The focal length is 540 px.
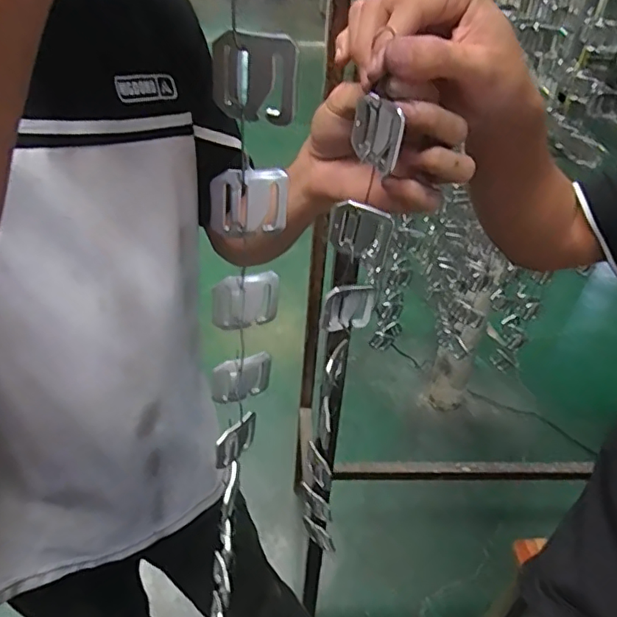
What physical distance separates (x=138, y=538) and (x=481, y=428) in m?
1.510

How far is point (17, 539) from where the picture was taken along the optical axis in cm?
52.5

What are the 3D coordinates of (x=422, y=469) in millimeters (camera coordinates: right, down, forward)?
(266, 376, 1267)

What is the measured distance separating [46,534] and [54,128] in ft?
1.284

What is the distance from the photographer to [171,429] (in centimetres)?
59.0

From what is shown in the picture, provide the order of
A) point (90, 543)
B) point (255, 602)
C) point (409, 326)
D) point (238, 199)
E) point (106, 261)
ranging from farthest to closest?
point (409, 326)
point (255, 602)
point (90, 543)
point (106, 261)
point (238, 199)

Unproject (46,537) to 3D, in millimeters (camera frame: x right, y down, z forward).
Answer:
(-262, 230, 544)

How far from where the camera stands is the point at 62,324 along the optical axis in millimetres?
470

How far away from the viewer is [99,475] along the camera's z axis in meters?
0.550

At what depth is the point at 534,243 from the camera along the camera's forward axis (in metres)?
0.514

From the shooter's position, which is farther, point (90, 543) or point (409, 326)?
point (409, 326)

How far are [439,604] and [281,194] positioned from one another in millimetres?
1392

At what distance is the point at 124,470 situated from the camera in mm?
567

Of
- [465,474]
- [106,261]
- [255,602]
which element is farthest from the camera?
[465,474]

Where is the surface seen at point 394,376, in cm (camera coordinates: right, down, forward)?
(31.7, 25.1, 200.3)

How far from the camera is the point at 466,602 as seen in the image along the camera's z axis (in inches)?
53.70

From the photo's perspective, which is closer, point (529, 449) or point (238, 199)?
point (238, 199)

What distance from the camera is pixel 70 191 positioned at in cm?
44.1

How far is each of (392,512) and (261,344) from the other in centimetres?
71.1

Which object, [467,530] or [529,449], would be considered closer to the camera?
[467,530]

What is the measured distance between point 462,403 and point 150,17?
1.667 meters

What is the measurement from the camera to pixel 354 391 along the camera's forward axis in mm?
2063

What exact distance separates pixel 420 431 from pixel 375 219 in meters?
1.693
